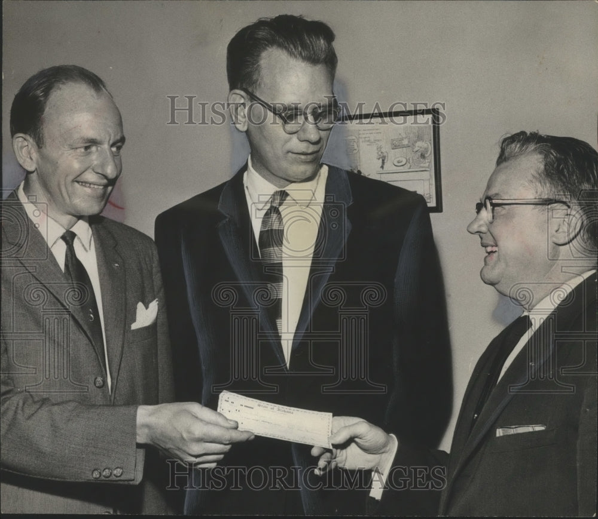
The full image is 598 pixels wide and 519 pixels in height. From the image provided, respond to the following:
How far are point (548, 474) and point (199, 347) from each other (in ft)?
3.86

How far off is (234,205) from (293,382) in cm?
63

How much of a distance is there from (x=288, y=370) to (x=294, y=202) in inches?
22.2

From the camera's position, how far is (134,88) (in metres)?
2.48

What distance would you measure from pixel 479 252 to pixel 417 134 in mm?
452

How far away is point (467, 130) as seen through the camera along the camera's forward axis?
2.44 metres

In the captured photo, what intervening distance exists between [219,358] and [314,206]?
60 centimetres

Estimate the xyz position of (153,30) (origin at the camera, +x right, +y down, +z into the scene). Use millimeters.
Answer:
(-510, -806, 2523)

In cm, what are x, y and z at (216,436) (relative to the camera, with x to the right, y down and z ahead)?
(-26, 56, 227)

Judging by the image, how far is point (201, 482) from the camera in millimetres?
2387

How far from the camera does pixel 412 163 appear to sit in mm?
2436

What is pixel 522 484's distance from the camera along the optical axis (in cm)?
220

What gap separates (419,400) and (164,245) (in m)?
1.01

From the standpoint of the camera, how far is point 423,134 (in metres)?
2.44

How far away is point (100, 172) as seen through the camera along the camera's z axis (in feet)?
7.93

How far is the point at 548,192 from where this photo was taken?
2.33 m

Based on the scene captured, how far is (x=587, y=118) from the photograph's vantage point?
2.44m

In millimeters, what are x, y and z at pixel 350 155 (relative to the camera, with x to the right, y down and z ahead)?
(177, -356, 2451)
